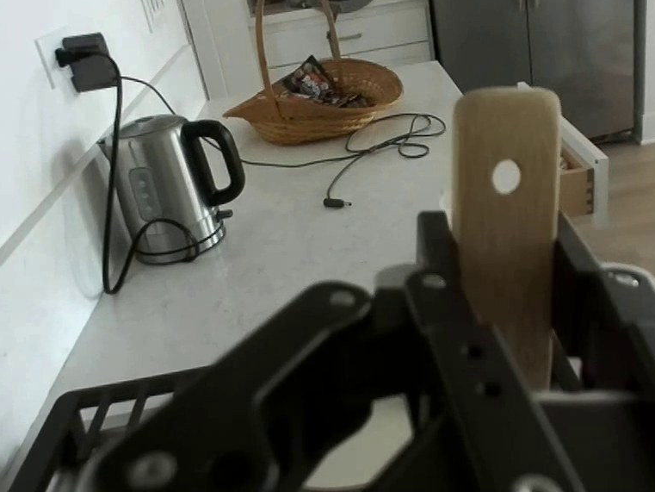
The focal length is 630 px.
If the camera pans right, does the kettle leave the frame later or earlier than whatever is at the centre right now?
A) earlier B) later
A) earlier
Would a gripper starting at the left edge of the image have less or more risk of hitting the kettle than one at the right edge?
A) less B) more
B) more
